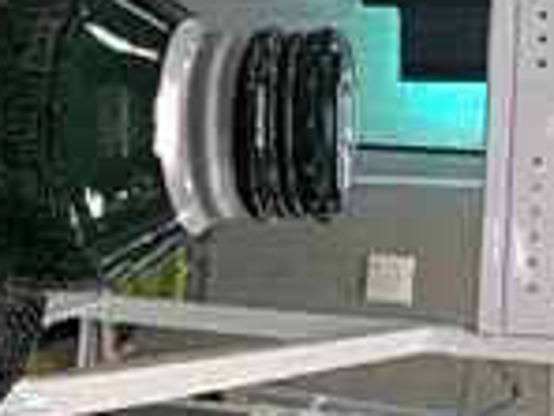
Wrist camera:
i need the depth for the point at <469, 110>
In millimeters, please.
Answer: Along the camera's viewing axis, the point at <469, 110> is 2189 mm out.
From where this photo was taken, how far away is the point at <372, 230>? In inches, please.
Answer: The point at <372, 230> appears at a camera distance of 86.0 in.
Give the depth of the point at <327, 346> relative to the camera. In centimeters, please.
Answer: Seen from the camera, the point at <327, 346> lies at a depth of 42.8 cm.
